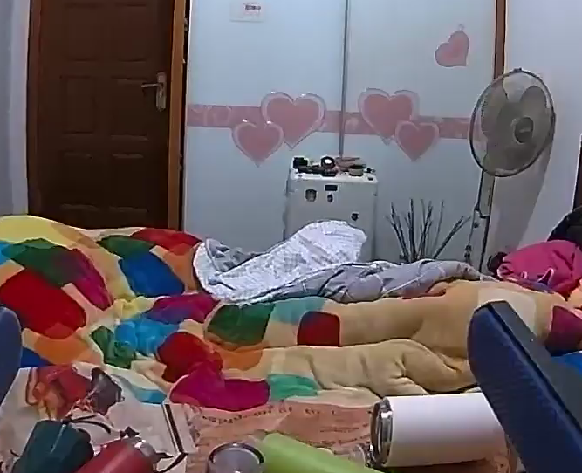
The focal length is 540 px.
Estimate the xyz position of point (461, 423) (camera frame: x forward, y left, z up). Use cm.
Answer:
(55.3, -19.0, -21.2)

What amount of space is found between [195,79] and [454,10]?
127.0cm

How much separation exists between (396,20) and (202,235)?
4.374 ft

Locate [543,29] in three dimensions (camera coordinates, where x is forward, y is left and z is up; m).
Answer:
(2.013, -1.114, 0.848)

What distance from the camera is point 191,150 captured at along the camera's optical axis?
234.6 centimetres

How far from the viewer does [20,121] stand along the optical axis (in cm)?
275.9

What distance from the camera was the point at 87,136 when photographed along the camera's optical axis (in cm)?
283.6

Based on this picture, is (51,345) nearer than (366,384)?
Yes

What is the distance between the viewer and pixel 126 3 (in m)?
2.658

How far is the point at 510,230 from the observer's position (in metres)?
2.388

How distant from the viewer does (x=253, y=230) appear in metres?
2.461

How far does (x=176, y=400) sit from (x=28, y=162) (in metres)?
2.529

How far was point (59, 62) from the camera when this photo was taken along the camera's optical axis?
8.852ft

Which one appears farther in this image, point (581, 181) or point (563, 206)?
point (563, 206)

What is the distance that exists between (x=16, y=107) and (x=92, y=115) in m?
0.472

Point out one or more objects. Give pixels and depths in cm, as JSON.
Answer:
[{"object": "fan", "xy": [511, 125], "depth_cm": 192.8}, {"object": "white flask", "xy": [436, 430], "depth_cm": 54.9}, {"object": "dark green cup", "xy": [50, 455], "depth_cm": 47.4}, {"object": "colourful patchwork blanket", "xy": [209, 317], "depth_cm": 107.7}]

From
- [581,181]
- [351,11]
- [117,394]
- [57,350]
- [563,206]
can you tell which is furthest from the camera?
[351,11]

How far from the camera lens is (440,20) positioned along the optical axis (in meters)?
2.310
